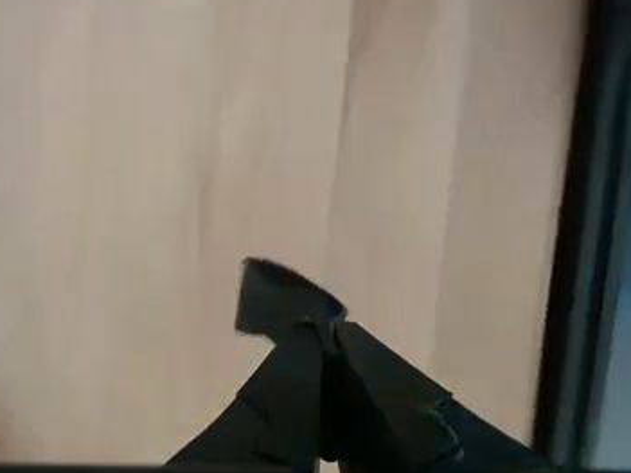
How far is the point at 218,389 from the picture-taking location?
0.22 m

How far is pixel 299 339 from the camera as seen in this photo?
9.6 centimetres

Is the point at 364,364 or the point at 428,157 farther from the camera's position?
the point at 428,157

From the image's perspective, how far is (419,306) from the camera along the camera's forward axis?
9.40 inches

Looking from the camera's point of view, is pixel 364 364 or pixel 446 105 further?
pixel 446 105

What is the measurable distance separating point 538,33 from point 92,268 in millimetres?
202

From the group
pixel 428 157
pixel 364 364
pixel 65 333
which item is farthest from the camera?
pixel 428 157

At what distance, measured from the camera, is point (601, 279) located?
0.25m

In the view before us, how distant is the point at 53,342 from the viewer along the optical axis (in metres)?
0.21

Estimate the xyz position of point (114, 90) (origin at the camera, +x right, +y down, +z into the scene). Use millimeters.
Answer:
(-76, -55, 215)

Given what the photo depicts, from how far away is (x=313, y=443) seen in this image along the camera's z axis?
0.209ft

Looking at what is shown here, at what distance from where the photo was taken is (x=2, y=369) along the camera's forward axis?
21.0 centimetres

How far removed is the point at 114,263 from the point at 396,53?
5.42 inches

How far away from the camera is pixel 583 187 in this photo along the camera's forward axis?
0.25 meters

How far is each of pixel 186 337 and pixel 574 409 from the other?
0.16 m

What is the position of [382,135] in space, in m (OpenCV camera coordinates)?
(0.026, -0.040, 0.235)

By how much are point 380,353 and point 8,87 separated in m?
0.19

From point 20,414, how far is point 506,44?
24.1cm

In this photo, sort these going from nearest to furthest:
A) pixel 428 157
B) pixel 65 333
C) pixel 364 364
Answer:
pixel 364 364
pixel 65 333
pixel 428 157

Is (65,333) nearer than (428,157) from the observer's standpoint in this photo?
Yes

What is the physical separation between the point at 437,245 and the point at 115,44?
0.15 m

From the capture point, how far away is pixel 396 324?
0.778ft

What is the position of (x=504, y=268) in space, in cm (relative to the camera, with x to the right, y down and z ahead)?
(7.7, 1.3, 24.5)
